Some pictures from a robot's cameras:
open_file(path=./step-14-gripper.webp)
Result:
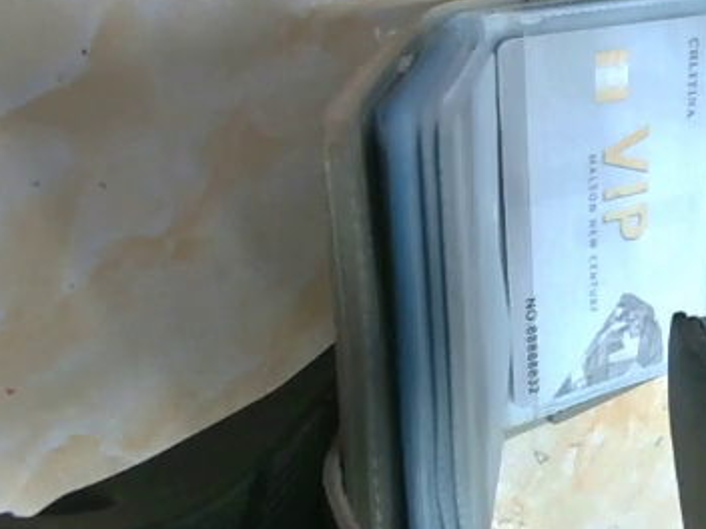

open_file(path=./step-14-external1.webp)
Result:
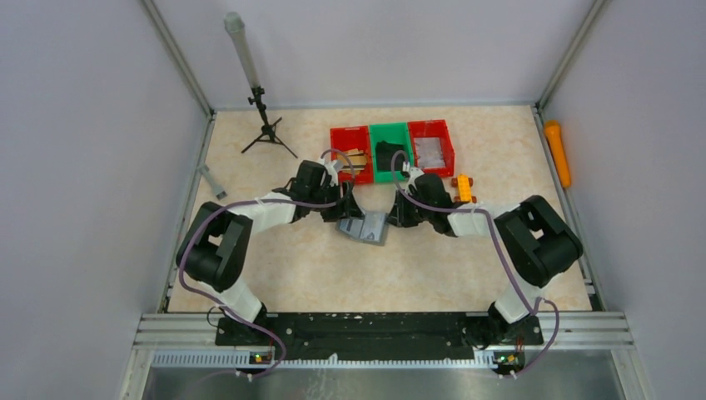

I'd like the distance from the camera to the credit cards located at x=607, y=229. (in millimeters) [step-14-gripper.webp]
Depth: 188mm.
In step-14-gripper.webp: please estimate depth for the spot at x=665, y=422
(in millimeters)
About 242mm.
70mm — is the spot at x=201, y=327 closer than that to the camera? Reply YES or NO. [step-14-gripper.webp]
NO
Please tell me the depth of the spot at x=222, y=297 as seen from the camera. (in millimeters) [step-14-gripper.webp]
Somewhere near 164mm.
